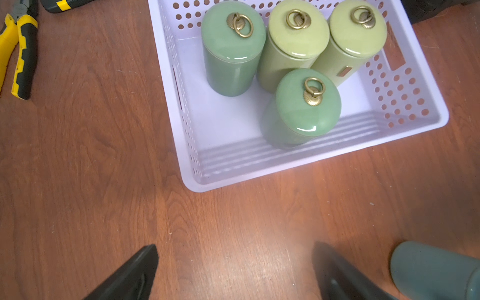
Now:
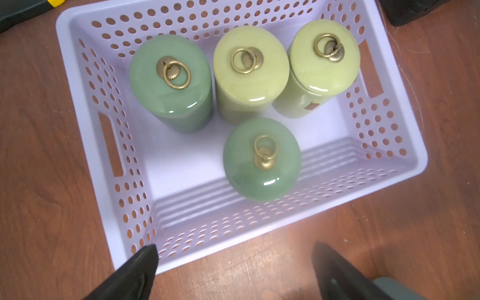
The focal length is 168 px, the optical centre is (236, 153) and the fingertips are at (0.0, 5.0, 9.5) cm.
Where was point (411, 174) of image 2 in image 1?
[434, 126]
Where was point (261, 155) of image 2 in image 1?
[311, 90]
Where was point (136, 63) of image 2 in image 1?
[209, 16]
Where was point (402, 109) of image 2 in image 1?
[424, 74]
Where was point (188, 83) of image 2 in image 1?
[251, 34]
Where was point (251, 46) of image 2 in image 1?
[302, 10]
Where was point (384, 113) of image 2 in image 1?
[406, 81]
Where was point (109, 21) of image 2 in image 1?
out of view
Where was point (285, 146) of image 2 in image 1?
[329, 90]
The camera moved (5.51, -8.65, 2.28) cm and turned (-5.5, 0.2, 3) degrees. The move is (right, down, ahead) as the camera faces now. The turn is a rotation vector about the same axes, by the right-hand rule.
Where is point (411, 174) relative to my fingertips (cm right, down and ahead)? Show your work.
In image 1: (434, 126)
Lens distortion: small
With the camera's turn undone = (434, 126) rotated by (5.5, -0.2, -3) degrees = (435, 99)
Parallax in y = 99 - 174 = -75 px
Pixels from centre = 99 - 153 = -54 px
Depth = (focal length × move down - pixels from centre × move ahead) / parallax = (168 × (-8.65) - (-54) × 2.28) / (-75) = (-1453.2 - (-123.12)) / (-75) = -1330.08 / (-75) = 17.7 cm
Right of the camera ≈ 18.5 cm
Down from the camera ≈ 2.0 cm
Offset = (right, down, depth) - fingertips = (18.5, 2.0, 17.7) - (0.0, 5.0, 9.5) = (18.5, -3.0, 8.2) cm
Between the fingers? no
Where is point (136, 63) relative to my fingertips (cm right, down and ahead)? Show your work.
In image 1: (209, 16)
Lens distortion: small, but non-square pixels can throw off triangulation
Estimated depth ≈ 16.2 cm
Right of the camera ≈ -9.7 cm
Down from the camera ≈ -8.2 cm
Offset = (right, down, depth) - fingertips = (-9.7, -8.2, 16.2) - (0.0, 5.0, 9.5) = (-9.7, -13.2, 6.7) cm
Between the fingers? no
